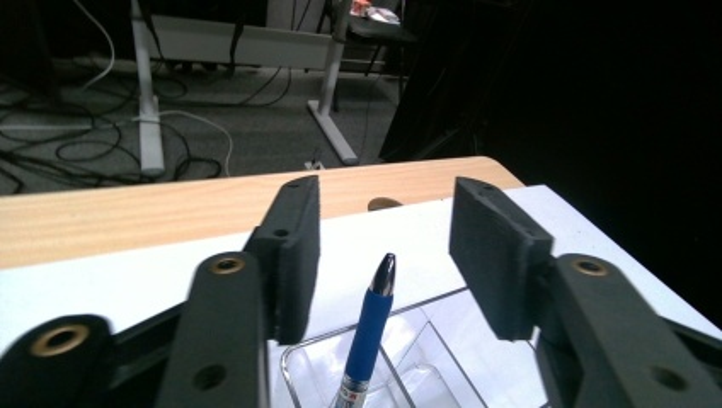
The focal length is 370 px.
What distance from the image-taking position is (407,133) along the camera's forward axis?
4.778 ft

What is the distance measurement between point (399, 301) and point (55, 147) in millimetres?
1405

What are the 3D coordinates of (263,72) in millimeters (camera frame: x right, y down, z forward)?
(-540, -729, 2030)

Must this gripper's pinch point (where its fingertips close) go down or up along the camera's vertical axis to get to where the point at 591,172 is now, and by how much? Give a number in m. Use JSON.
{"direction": "up", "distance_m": 0.092}

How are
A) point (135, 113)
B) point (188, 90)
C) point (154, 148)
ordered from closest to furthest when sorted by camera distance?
point (154, 148) → point (135, 113) → point (188, 90)

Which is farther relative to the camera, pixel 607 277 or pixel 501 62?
pixel 501 62

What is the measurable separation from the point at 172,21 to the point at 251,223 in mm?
1297

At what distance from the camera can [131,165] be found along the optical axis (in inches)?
48.55

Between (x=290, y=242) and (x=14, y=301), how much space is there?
10.09 inches

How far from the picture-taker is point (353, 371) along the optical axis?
0.499 feet

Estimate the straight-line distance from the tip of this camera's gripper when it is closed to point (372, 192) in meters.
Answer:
0.326

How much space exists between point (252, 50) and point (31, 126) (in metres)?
0.816

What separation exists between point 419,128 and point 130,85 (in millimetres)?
1265

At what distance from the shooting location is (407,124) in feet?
4.703

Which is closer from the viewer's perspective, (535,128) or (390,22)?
(535,128)

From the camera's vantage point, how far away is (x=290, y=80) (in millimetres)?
2024

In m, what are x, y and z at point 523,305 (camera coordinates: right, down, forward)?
(0.036, 0.022, 0.081)

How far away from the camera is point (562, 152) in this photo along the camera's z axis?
1.111 m

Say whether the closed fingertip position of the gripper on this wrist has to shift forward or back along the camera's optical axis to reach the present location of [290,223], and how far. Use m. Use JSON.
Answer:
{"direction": "back", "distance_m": 0.028}

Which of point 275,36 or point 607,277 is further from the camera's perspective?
point 275,36

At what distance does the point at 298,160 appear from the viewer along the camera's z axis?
1.495m

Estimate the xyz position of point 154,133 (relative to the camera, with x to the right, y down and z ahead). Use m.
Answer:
(-0.756, -0.259, 1.342)

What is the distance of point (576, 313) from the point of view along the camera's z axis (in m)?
0.062

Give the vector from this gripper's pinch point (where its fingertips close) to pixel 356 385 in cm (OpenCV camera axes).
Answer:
(-1.2, 7.3, 4.1)

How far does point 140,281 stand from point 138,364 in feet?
0.762

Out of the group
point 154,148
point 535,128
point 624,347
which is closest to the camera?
point 624,347

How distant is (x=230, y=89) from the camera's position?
5.890ft
